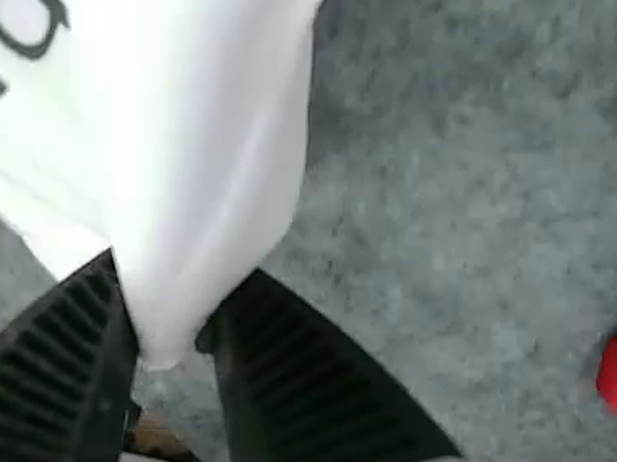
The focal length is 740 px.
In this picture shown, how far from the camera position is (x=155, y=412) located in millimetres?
262

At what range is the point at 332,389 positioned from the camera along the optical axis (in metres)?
0.098

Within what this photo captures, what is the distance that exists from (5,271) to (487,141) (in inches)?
5.54

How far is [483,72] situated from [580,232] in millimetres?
58

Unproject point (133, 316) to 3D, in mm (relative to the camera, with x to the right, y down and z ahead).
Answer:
(-28, 14, 118)

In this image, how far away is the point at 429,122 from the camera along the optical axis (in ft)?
0.580

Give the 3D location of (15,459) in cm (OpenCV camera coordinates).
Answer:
(-3.3, 2.6, 8.4)

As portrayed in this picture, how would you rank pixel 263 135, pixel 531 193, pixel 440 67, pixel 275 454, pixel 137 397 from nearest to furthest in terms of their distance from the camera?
1. pixel 275 454
2. pixel 263 135
3. pixel 440 67
4. pixel 531 193
5. pixel 137 397

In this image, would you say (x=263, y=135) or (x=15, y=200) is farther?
(x=15, y=200)

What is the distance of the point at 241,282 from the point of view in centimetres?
12.1

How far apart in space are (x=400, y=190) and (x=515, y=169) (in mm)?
28

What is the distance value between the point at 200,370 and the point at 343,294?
0.059 m

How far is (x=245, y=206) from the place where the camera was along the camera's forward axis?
0.396 feet

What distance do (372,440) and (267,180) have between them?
4.8 centimetres

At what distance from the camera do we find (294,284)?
21.7 centimetres

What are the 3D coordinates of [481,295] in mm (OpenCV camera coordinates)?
(49, 18, 219)

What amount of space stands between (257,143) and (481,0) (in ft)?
0.217

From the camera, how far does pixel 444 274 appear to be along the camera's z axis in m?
0.213

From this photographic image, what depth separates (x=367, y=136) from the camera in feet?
0.590

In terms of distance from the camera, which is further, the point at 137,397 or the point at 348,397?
the point at 137,397

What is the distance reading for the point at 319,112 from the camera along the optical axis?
17.5 centimetres

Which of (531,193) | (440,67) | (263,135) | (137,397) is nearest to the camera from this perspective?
(263,135)

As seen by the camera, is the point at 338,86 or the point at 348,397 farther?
the point at 338,86
